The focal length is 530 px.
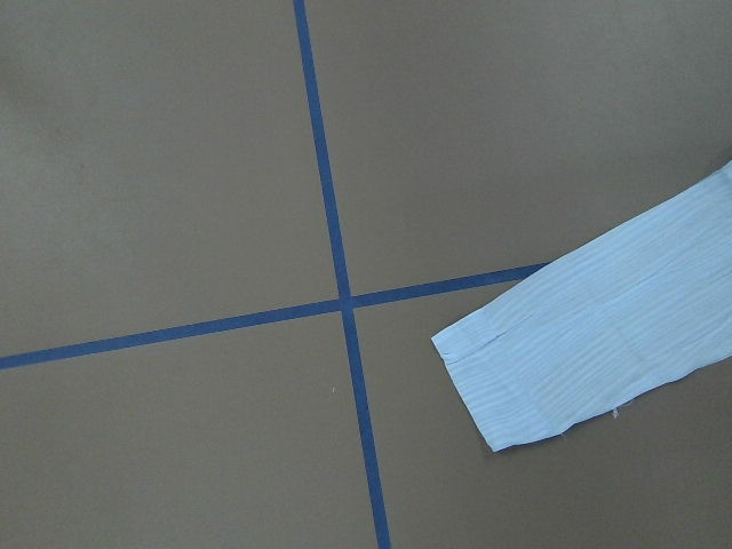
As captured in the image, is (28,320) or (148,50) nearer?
(28,320)

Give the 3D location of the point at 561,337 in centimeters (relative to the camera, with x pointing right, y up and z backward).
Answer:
(15.4, -4.8, -42.0)

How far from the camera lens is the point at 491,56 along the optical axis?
463 millimetres

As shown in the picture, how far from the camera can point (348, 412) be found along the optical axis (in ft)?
1.374

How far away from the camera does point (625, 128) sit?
0.448 m

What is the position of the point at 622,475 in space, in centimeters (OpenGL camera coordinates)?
(19.5, -15.1, -40.5)

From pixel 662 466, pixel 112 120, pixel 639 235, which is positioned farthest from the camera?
pixel 112 120

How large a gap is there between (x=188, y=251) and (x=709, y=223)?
429mm

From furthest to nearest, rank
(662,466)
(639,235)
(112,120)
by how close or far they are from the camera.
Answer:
(112,120)
(639,235)
(662,466)

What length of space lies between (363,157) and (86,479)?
13.45 inches

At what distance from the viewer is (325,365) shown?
425mm

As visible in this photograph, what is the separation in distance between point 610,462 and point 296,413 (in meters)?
0.244

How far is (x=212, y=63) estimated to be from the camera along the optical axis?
1.544ft

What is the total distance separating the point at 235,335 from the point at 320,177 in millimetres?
149

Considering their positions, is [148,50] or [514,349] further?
[148,50]

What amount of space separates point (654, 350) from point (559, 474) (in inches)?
4.80

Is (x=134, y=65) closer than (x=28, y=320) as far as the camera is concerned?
No

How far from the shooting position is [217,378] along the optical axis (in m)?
0.426

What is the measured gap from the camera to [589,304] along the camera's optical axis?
16.69 inches

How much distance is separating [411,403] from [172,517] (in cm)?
20.5

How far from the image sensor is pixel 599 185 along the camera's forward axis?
0.442 meters

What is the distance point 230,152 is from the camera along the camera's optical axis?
17.97 inches

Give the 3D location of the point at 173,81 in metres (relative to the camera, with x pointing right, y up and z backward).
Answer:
(-0.170, 0.173, -0.469)
